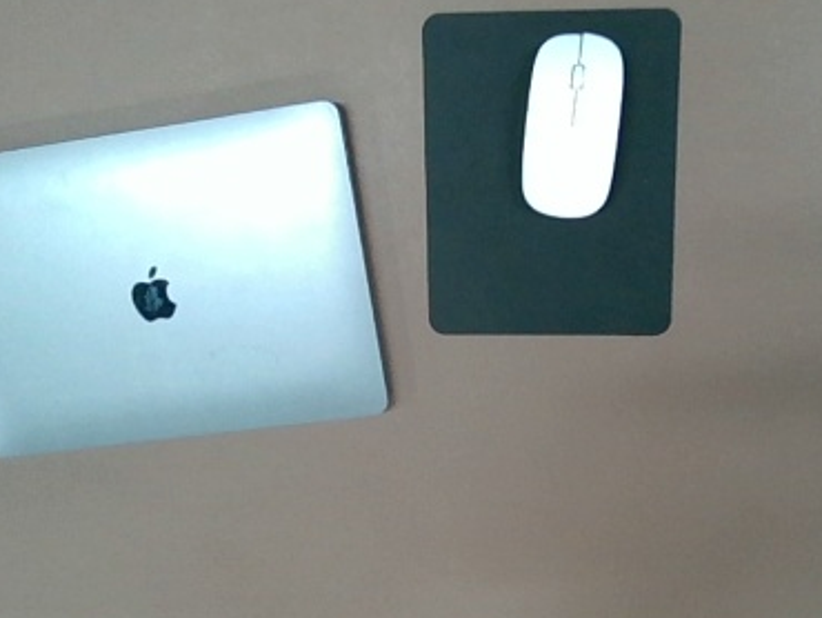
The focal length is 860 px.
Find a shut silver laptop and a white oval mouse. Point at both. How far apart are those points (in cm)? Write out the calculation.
Shut silver laptop: at (156, 272), depth ≈ 58.8 cm
White oval mouse: at (572, 125), depth ≈ 54.0 cm
Difference across the image ≈ 29.3 cm
Depth difference = 58.8 - 54.0 = 4.8 cm
Total distance = sqrt(difference across the image^2 + depth difference^2) = sqrt(29.3^2 + 4.8^2) = 29.7 cm
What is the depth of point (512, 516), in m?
0.62
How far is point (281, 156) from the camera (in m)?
0.56
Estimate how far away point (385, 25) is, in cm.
55.0
